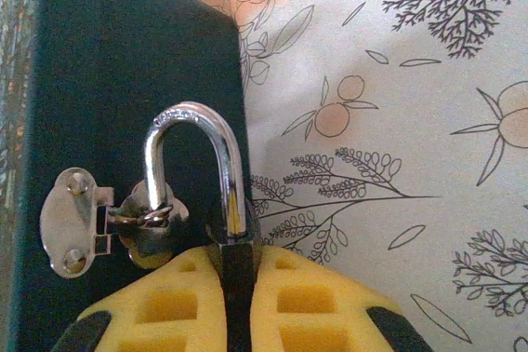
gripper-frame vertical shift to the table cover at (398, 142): Up: 3cm.
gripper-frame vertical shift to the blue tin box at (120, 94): Up: 4cm.
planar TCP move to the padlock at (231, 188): Left: 0cm; up: 3cm.
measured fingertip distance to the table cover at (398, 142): 5cm.
